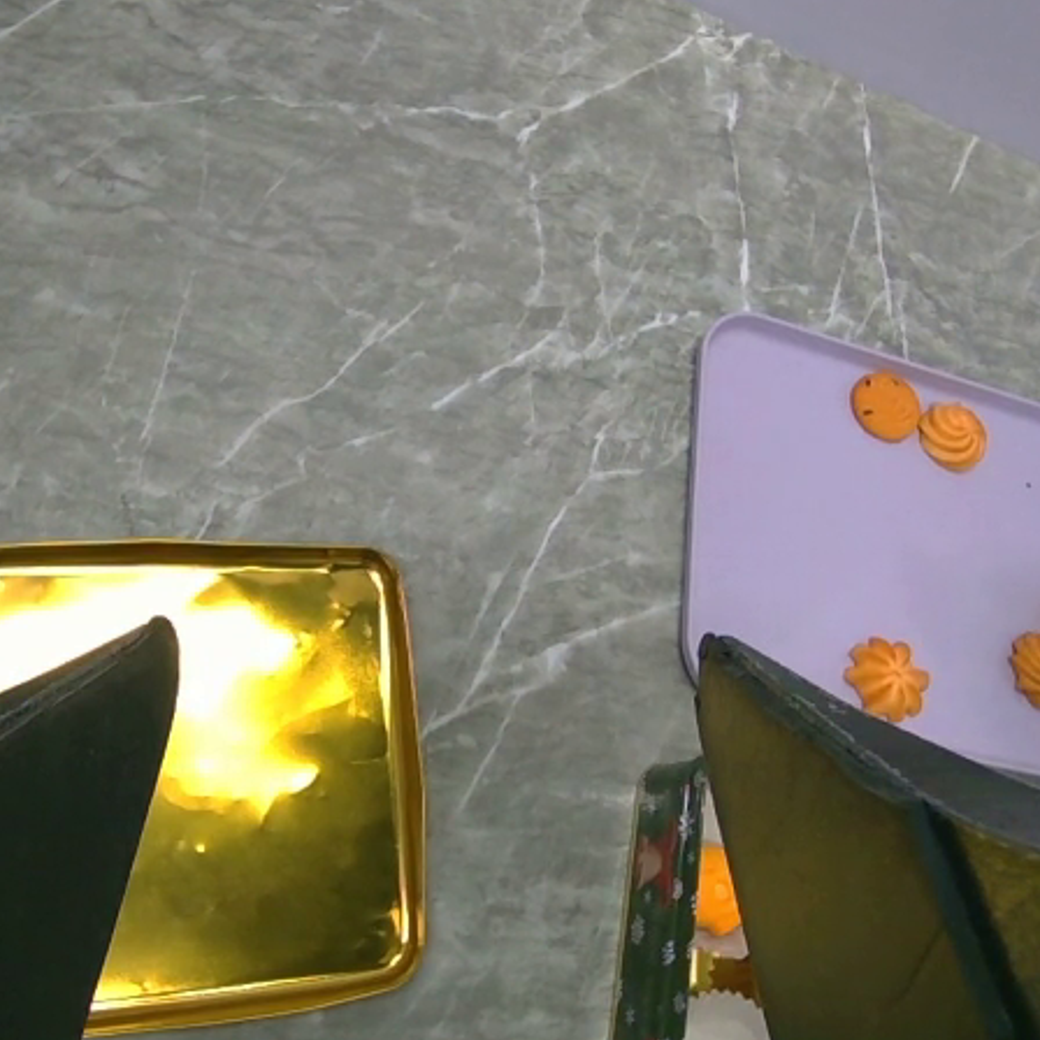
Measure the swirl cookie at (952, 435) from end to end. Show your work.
Physical size ≈ 3.8 cm
Edges: (952, 405), (952, 470)
Apparent size = 470 - 405 = 65 px
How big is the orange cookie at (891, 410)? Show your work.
Physical size ≈ 4.0 cm
Edges: (860, 379), (910, 430)
Apparent size = √((910 - 860)² + (430 - 379)²) = 71 px
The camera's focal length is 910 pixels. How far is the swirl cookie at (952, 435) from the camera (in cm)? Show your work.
Depth = focal length · physical size / apparent size = 910 · 3.8 / 65 = 53.2 cm
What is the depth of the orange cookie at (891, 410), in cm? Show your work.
Depth = focal length · physical size / apparent size = 910 · 4.0 / 71 = 51.3 cm
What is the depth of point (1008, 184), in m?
0.611
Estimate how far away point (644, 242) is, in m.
0.502
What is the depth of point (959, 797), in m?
0.081
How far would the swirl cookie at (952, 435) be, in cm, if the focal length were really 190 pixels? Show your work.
Depth = focal length · physical size / apparent size = 190 · 3.8 / 65 = 11.1 cm
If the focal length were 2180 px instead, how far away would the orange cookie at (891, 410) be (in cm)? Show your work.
Depth = focal length · physical size / apparent size = 2180 · 4.0 / 71 = 122.8 cm
